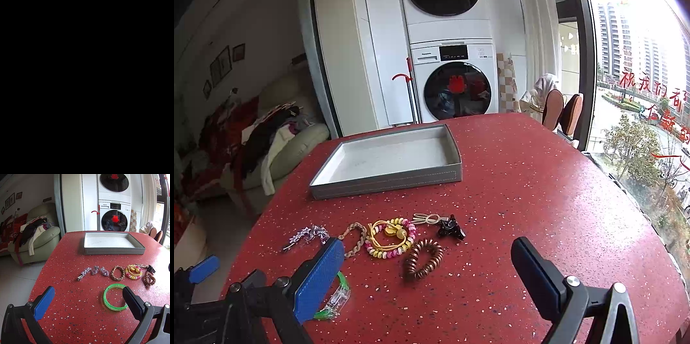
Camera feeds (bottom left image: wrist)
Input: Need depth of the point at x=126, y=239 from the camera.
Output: About 45.8 centimetres
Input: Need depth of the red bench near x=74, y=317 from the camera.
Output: About 14.4 centimetres
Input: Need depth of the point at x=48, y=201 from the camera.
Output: About 150.6 centimetres
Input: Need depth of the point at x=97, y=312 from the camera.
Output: About 15.2 centimetres
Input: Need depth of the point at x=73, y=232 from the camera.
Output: About 62.5 centimetres
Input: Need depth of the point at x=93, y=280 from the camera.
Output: About 22.9 centimetres
